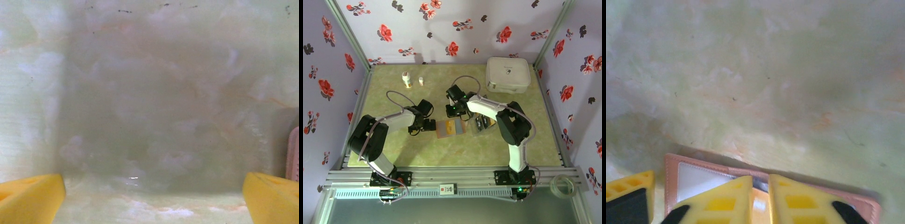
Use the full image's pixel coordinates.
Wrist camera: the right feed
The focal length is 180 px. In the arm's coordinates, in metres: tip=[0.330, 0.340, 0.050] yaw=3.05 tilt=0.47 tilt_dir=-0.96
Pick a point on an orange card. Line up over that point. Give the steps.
Orange card: at (759, 205)
Going straight down, the gripper lands at: (777, 158)
Error right in the image ≈ -0.015 m
Error up in the image ≈ -0.037 m
Image right, in the arm's axes = (cos(yaw), sin(yaw)) = (cos(3.05), sin(3.05)) = (-0.996, 0.091)
Image up, in the arm's axes = (-sin(yaw), cos(yaw)) = (-0.091, -0.996)
Move = error right × image right + error up × image up = -0.015 × (-0.996, 0.091) + (-0.037) × (-0.091, -0.996) = (0.018, 0.035) m
Goal = tip + move = (0.330, 0.340) + (0.018, 0.035) = (0.348, 0.375) m
Length of the move = √(0.018² + 0.035²) = 0.039 m
Already lined up (within 0.02 m)? 0.039 ≥ 0.02, so no
